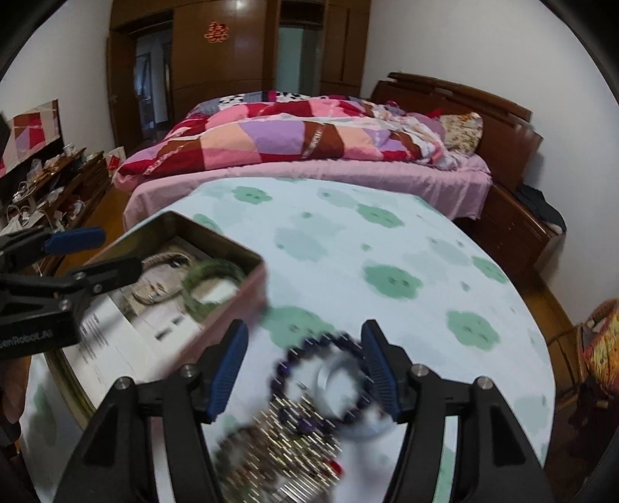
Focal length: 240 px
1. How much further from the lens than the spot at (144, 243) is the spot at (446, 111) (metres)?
1.089 m more distance.
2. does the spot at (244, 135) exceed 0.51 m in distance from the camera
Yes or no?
yes
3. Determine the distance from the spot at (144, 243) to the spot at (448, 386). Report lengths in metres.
About 0.282 m, straight-line.
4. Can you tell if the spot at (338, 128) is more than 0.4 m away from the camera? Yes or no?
yes
